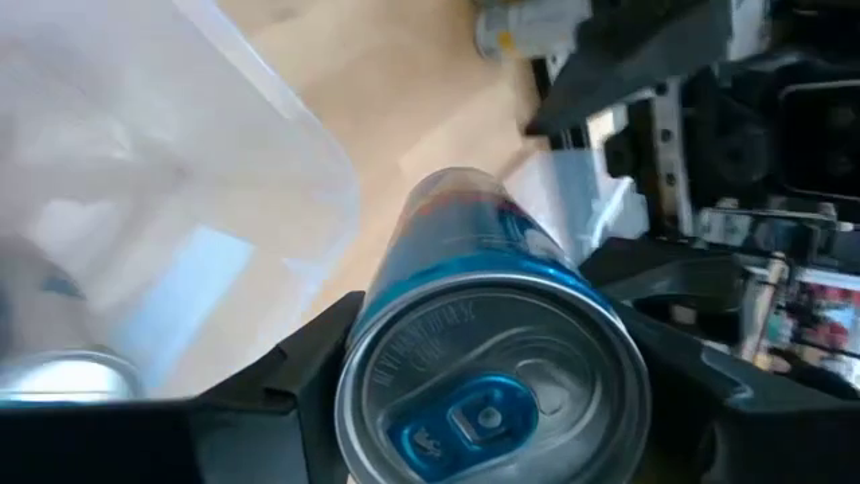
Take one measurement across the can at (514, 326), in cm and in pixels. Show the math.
True span ~ 4.4 cm
Endpoints: (354, 326), (622, 326)
Span in pixels = 622 - 354 = 268 px
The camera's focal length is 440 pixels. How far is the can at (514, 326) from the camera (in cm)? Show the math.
Distance from the camera = focal length * true span / span in pixels = 440 * 4.4 / 268 = 7.2 cm
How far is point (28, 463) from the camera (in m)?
0.039
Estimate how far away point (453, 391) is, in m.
0.072
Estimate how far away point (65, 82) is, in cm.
23.3
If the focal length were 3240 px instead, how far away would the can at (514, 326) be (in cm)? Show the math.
Distance from the camera = focal length * true span / span in pixels = 3240 * 4.4 / 268 = 53.2 cm
